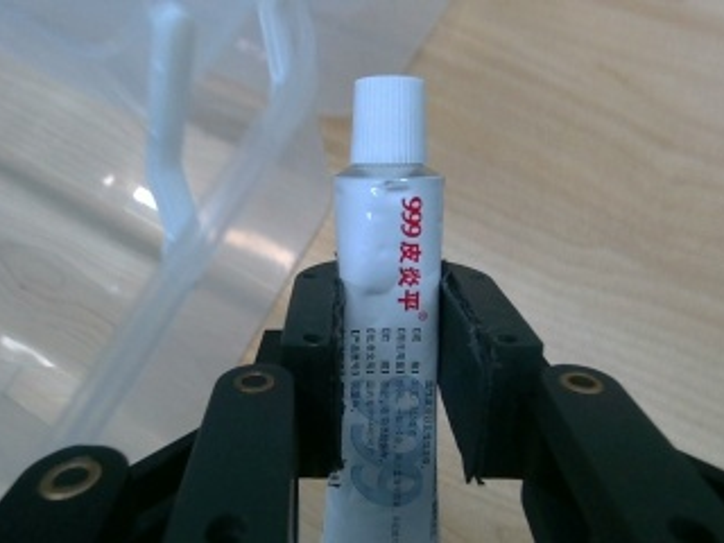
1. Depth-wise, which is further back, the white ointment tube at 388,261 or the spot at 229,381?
the white ointment tube at 388,261
